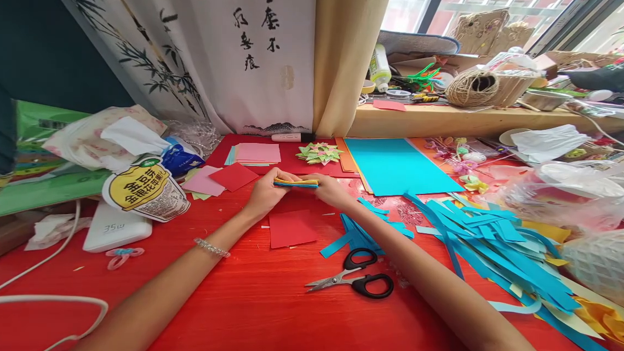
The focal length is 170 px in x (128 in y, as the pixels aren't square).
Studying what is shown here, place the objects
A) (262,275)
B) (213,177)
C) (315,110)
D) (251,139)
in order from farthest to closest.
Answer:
(251,139)
(315,110)
(213,177)
(262,275)

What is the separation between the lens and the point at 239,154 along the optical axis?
450 millimetres

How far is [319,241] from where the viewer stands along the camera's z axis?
280 millimetres

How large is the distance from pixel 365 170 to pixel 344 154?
0.09m

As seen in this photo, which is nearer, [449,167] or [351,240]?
[351,240]

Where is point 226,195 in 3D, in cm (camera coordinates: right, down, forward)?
(-17.7, 5.4, 36.1)

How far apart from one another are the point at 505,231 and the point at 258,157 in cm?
51.3

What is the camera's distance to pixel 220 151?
45.8 centimetres

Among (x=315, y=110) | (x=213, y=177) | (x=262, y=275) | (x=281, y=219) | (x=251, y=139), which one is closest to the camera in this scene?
(x=262, y=275)

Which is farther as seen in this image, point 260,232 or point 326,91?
point 326,91

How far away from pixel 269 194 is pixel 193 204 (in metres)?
0.18

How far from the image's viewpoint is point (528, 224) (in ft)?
0.97

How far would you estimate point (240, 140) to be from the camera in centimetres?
51.0

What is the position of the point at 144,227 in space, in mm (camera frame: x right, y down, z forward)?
(-267, 110, 281)

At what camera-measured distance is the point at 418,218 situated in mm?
323

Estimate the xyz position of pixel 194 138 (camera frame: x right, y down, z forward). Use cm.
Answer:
(-30.9, -13.1, 45.8)

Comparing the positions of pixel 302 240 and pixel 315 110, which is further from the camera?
pixel 315 110

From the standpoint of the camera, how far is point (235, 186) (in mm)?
373

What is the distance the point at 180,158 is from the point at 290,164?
0.749 feet

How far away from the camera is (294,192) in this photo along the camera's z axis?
13.96 inches

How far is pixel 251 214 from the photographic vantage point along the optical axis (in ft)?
0.86

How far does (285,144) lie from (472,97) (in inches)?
20.96

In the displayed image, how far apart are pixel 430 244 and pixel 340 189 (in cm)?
18.7
